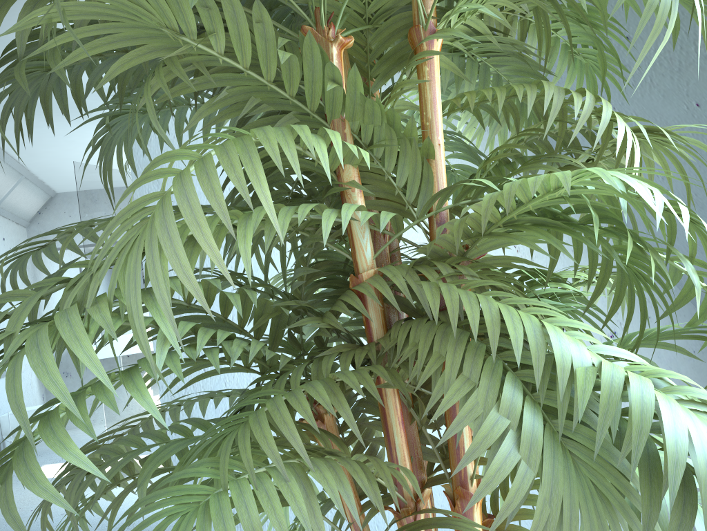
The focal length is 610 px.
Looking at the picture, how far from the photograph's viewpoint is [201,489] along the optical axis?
466 mm

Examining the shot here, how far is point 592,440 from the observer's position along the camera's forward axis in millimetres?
436

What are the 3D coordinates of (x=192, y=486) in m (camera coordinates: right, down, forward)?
(-0.12, 0.17, 0.47)

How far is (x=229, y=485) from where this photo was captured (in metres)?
0.45

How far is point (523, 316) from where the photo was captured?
0.50 metres

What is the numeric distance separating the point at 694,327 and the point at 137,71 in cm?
72

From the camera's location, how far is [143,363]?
0.49 m

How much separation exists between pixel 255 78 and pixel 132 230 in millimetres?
216

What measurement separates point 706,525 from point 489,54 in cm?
64

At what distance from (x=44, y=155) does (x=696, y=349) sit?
2064 mm

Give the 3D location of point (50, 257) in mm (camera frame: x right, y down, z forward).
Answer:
(-387, -10, 783)

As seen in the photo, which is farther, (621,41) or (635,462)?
(621,41)

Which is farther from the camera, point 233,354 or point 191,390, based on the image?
point 191,390

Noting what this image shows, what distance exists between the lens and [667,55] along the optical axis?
4.54 ft

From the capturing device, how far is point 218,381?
1665 millimetres

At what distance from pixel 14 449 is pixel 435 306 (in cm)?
34

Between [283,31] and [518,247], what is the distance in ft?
3.94

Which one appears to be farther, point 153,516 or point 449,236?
point 449,236

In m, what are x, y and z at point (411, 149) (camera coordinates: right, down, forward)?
(0.06, -0.12, 0.63)

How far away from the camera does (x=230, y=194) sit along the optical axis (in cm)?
87

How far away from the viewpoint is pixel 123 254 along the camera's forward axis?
45cm

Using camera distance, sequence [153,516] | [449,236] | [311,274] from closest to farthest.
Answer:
[153,516] < [449,236] < [311,274]

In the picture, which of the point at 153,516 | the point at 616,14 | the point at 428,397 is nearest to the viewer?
the point at 153,516
